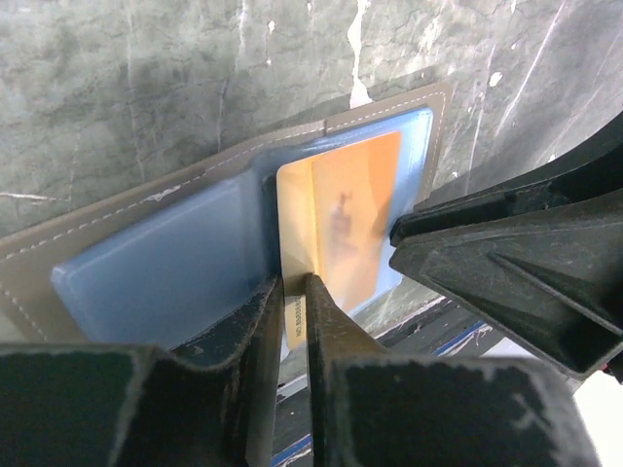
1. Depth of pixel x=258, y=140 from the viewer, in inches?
4.8 in.
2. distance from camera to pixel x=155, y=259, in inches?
4.3 in.
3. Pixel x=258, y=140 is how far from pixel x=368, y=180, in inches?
1.8 in.
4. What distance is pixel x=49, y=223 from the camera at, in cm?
9.7 cm.
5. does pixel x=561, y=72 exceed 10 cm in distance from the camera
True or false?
True.
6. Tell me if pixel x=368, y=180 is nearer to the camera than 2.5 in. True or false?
False.
